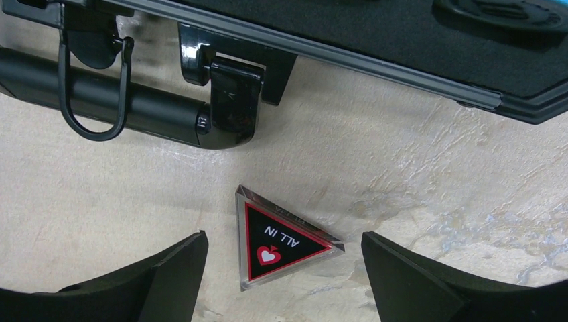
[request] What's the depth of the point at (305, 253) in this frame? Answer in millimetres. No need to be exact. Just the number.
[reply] 170
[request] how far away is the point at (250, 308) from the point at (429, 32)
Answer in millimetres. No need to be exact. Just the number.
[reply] 193
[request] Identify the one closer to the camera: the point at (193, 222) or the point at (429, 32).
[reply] point at (429, 32)
